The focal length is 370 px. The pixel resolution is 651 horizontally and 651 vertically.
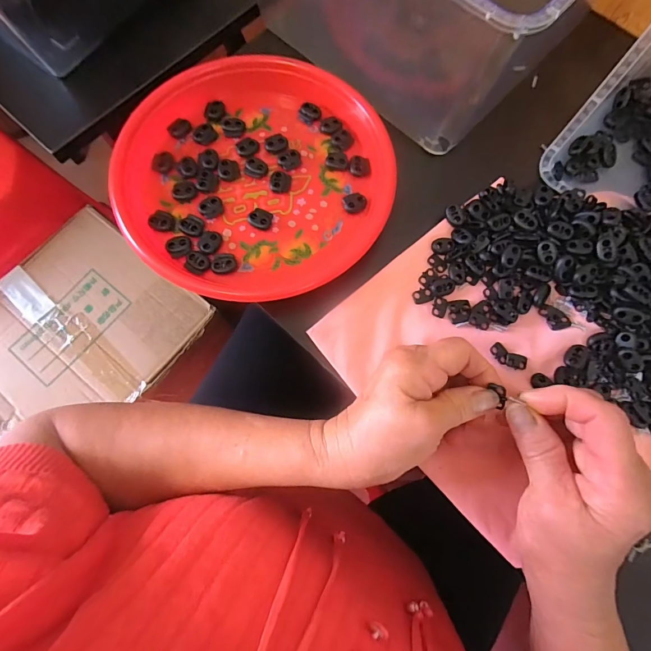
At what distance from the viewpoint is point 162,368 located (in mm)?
560

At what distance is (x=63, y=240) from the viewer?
596 millimetres

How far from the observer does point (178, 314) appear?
1.892 ft

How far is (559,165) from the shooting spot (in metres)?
0.338

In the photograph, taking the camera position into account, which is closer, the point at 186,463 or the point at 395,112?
the point at 186,463

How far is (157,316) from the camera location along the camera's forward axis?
1.883 feet

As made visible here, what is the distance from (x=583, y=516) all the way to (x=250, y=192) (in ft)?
1.100

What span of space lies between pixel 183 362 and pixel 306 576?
42.5 centimetres

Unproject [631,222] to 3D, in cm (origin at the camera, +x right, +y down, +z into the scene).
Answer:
(25.5, -8.6, 31.1)

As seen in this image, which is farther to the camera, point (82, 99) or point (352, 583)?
point (82, 99)

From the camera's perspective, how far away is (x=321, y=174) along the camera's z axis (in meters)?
0.349

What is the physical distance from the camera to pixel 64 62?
369 millimetres

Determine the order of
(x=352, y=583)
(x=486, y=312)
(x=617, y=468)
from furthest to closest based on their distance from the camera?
(x=486, y=312), (x=352, y=583), (x=617, y=468)

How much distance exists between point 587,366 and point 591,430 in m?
0.115

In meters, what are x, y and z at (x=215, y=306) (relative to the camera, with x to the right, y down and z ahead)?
(-0.173, -0.030, 0.589)

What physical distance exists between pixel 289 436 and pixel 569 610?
0.629 feet

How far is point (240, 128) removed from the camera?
1.166ft

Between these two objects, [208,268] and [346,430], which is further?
[208,268]

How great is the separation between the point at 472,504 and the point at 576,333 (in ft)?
0.543

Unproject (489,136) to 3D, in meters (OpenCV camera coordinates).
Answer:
(0.163, -0.189, 0.373)

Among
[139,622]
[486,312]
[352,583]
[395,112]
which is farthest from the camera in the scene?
[395,112]

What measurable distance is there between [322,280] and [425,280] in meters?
0.092

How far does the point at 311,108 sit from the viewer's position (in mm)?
361
